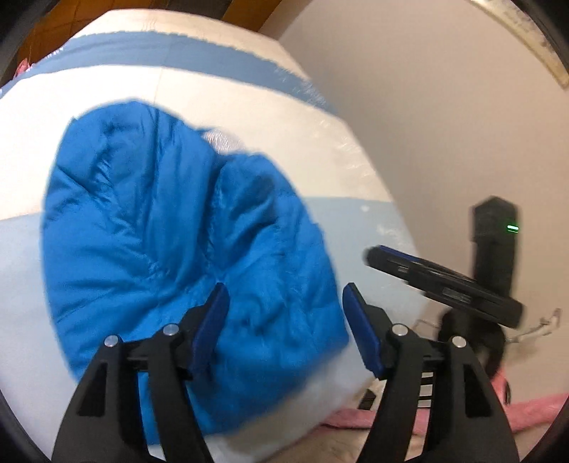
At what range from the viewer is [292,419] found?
18.2cm

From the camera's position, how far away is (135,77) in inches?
10.18

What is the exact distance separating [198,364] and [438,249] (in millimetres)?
732

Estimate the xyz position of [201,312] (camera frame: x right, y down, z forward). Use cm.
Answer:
(-3.7, 3.3, 8.7)

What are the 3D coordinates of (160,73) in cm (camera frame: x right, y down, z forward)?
(-25.4, -32.9, 29.9)

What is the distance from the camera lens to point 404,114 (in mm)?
574

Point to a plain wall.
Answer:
[444,106]

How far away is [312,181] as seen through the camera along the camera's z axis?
399 mm

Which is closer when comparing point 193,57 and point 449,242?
point 193,57

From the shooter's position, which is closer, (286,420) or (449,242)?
(286,420)

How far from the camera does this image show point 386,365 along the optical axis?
61 millimetres

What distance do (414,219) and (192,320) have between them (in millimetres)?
726

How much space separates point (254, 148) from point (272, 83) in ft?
1.155

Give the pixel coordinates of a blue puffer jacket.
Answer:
(170, 249)

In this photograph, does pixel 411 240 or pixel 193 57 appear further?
pixel 411 240

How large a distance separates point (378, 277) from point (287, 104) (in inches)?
18.70

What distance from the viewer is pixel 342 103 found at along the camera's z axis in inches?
29.15

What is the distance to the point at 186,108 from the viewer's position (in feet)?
0.987

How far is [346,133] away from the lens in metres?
0.657
